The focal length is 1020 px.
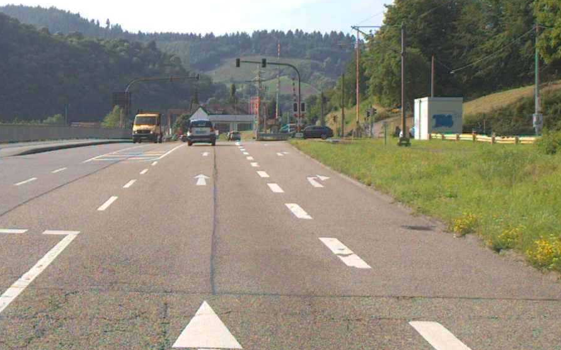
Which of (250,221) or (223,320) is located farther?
(250,221)

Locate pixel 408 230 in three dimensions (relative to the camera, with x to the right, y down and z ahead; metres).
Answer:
(1.81, 0.75, 14.75)

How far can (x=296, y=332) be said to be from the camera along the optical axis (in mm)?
7323

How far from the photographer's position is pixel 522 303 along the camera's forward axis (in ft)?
29.4

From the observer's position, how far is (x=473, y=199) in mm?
16777

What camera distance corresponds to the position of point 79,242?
11.9m

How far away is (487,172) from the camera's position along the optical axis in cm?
2078

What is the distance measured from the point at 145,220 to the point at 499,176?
8163 mm

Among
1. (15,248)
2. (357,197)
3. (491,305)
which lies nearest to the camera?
(491,305)

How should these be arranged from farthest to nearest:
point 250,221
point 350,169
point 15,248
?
point 350,169
point 250,221
point 15,248

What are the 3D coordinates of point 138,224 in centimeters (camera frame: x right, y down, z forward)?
(-199, 66, 1424)

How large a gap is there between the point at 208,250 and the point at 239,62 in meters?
67.9

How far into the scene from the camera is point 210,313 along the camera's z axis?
7900mm

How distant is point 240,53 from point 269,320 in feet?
235

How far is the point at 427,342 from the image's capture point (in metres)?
7.24

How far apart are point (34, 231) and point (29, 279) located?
394 cm

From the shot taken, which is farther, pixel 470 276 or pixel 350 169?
pixel 350 169

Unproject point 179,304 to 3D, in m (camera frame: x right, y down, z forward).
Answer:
(-0.83, 1.00, 8.31)

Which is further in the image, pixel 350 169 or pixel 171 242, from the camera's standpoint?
pixel 350 169

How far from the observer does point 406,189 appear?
2045 centimetres

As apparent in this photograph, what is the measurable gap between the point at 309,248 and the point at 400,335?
465cm

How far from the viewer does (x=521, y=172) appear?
19979mm

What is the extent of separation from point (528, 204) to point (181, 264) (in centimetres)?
662
